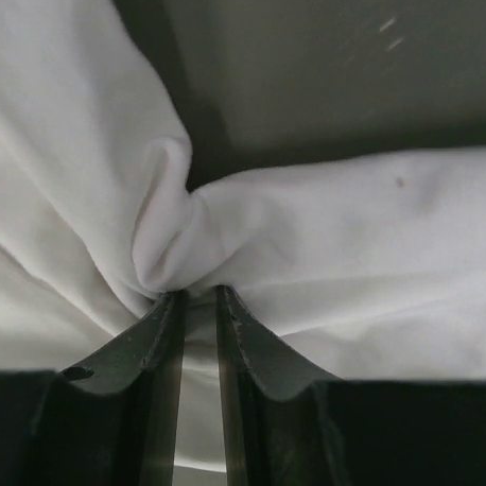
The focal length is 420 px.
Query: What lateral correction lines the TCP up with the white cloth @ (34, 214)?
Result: Best guess: 52 millimetres left.
